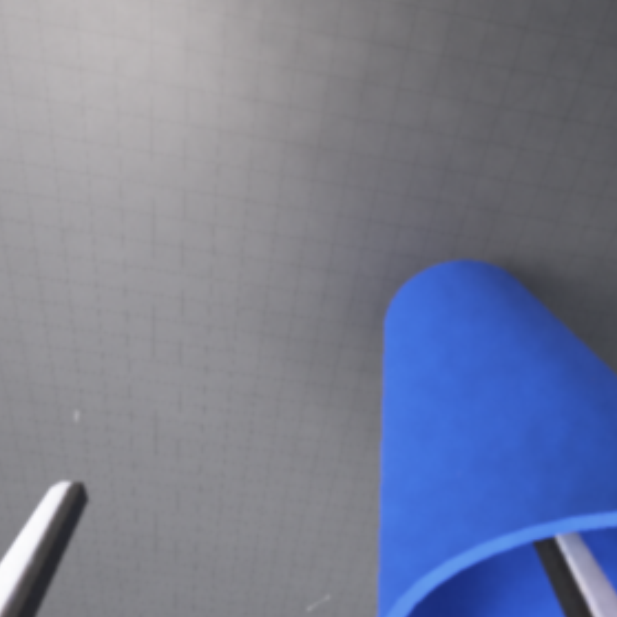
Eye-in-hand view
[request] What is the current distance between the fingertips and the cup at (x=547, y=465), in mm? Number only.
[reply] 41
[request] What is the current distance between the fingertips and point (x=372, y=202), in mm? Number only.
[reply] 96
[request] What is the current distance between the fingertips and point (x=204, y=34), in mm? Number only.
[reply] 118
